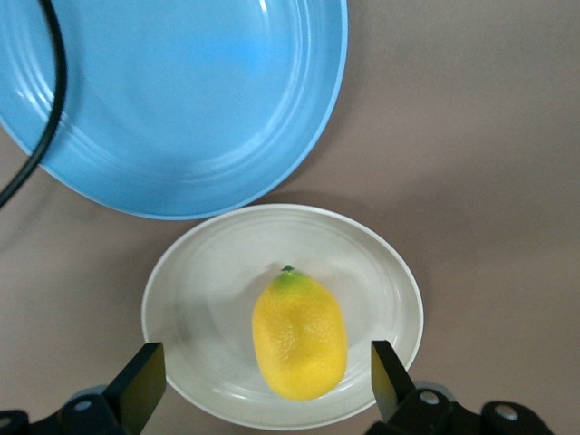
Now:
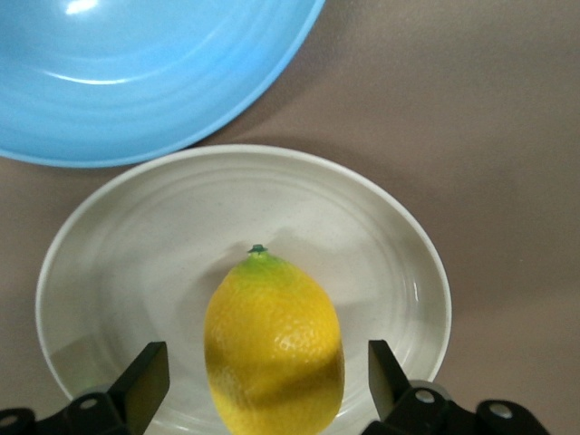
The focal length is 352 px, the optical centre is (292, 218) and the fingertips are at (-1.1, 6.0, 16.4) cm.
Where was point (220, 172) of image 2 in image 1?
[262, 217]
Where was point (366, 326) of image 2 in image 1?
[365, 320]
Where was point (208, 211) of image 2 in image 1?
[253, 242]
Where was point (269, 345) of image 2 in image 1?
[296, 331]
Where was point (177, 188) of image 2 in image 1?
[232, 229]
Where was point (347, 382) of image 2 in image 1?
[348, 364]
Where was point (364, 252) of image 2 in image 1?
[362, 268]
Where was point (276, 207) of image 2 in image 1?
[300, 238]
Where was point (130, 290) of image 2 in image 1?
[198, 295]
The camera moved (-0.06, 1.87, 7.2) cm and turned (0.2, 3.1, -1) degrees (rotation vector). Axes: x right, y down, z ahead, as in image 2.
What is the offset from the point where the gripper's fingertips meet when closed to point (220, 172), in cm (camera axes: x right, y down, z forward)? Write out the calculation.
Same point in image 1: (262, 217)
Lens distortion: small
With the camera's turn undone = (262, 217) rotated by (-0.2, -3.1, 1) degrees = (243, 218)
Disparity in y = 218 - 172 = 46 px
Pixels from centre = 218 - 218 = 0 px
Depth = (focal length * move down - pixels from centre * move ahead) / disparity = (352 * 1.87 - 0 * 7.2) / 46 = (658.24 - 0) / 46 = 658.24 / 46 = 14.3 cm
Right of the camera = (x - centre x) * depth / focal length = (220 - 292) * 14.3 / 352 = -2.9 cm
Down from the camera = (y - centre y) * depth / focal length = (172 - 218) * 14.3 / 352 = -1.9 cm
Offset = (right, down, depth) - fingertips = (-2.9, -1.9, 14.3) - (-1.1, 6.0, 16.4) = (-1.8, -7.9, -2.1) cm
Would the fingertips close on that exact spot? no
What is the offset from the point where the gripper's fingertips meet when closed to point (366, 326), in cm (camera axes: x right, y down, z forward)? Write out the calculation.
Same point in image 1: (365, 320)
Lens distortion: small
With the camera's turn undone = (365, 320) rotated by (-0.2, -3.1, 1) degrees = (344, 321)
Disparity in x = 344 - 366 = -22 px
Pixels from centre = 344 - 292 = 52 px
Depth = (focal length * move right - pixels from centre * move ahead) / disparity = (352 * (-0.06) - 52 * 7.2) / (-22) = (-21.12 - 374.4) / (-22) = -395.52 / (-22) = 18.0 cm
Right of the camera = (x - centre x) * depth / focal length = (366 - 292) * 18.0 / 352 = 3.8 cm
Down from the camera = (y - centre y) * depth / focal length = (326 - 218) * 18.0 / 352 = 5.5 cm
Offset = (right, down, depth) - fingertips = (3.8, 5.5, 18.0) - (-1.1, 6.0, 16.4) = (4.9, -0.5, 1.6) cm
Would the fingertips close on that exact spot? no
